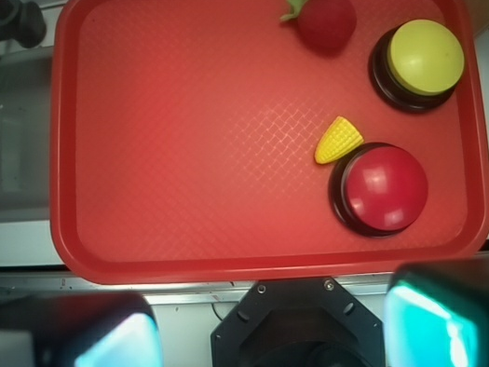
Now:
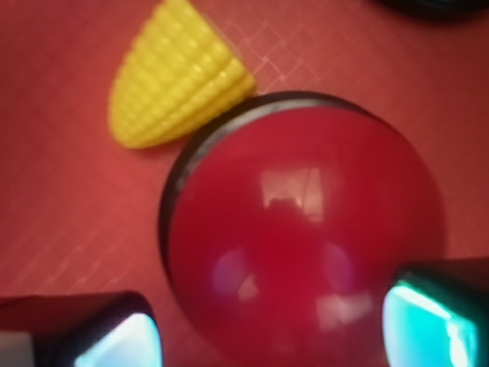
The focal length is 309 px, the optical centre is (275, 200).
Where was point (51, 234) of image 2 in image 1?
[290, 195]
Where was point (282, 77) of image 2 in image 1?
[366, 138]
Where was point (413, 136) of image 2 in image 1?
[414, 154]
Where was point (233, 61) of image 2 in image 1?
[359, 136]
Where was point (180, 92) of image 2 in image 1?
[344, 145]
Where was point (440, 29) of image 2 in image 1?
[421, 115]
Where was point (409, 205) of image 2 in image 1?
[413, 172]
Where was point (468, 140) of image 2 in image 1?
[436, 154]
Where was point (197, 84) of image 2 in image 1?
[349, 142]
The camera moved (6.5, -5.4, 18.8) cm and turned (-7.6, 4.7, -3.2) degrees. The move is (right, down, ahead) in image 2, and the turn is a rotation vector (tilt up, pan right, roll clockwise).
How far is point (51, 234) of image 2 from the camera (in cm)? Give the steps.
In image 1: (290, 195)
Lens distortion: too large to triangulate
Estimated depth ≈ 9.6 cm
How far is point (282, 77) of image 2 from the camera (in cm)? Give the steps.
In image 1: (366, 138)
Lens distortion: small
With the camera's turn undone = (366, 138) rotated by (7.6, -4.7, 3.2) degrees = (346, 100)
Disparity in x = 346 − 282 = 64 px
Pixels from centre = 346 − 275 = 71 px
Depth = (focal length × move right − pixels from centre × move ahead) ÷ disparity = (309 × 6.5 − 71 × 18.8) ÷ 64 = (2008.5 − 1334.8) ÷ 64 = 673.7 ÷ 64 = 10.5 cm
